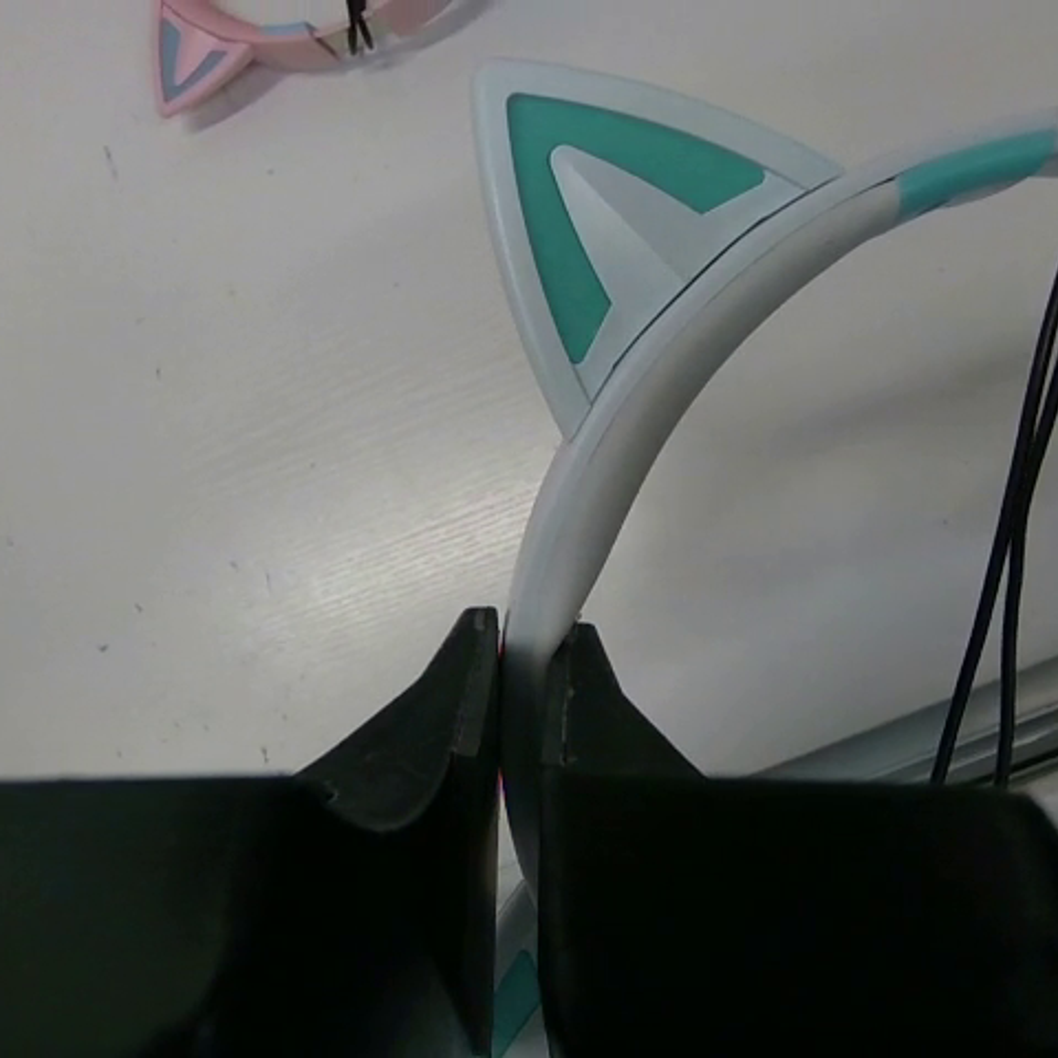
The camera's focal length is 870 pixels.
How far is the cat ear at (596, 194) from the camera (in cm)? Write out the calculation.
Real span ≈ 4.1 cm
Opposite edges: (479, 73), (685, 285)
Span in pixels = √((685 - 479)² + (285 - 73)²) = 296 px
Depth = focal length × real span / span in pixels = 870 × 4.1 / 296 = 12.1 cm
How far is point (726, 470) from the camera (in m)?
0.379
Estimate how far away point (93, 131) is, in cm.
40.5
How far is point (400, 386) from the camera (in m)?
0.392
